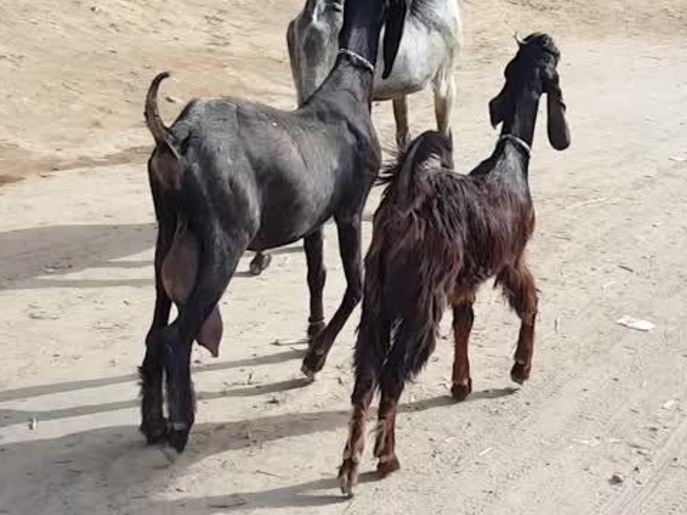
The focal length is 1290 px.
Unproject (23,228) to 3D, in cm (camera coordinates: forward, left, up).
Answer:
(911, 227, 21)

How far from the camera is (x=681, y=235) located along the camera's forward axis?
29.5ft

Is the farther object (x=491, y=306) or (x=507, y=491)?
(x=491, y=306)

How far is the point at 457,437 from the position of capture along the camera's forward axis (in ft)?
20.2

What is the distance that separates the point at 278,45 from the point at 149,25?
1554 mm

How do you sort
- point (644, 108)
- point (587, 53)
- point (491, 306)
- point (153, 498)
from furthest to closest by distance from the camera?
point (587, 53) → point (644, 108) → point (491, 306) → point (153, 498)

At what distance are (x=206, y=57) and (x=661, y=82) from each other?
501 cm

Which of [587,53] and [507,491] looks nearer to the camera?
[507,491]

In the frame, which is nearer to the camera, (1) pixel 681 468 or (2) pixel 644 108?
(1) pixel 681 468

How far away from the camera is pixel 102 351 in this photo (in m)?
7.07

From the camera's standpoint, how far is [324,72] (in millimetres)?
8726

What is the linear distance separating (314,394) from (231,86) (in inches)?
293

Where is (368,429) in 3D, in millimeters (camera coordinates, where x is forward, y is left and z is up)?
(6223, -120, -830)

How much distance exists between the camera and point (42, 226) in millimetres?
9163

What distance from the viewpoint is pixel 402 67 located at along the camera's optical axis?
9.22 metres

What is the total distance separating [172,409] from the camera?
5520mm

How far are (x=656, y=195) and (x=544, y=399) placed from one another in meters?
3.80

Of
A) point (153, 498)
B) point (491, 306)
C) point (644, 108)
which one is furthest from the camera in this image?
point (644, 108)

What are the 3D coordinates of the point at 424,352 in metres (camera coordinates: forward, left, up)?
(5.51, -0.34, -0.41)

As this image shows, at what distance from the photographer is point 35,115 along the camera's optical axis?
12139 mm

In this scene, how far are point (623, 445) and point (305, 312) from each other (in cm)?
231

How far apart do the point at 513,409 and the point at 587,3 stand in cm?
1364

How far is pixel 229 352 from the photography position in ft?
23.3
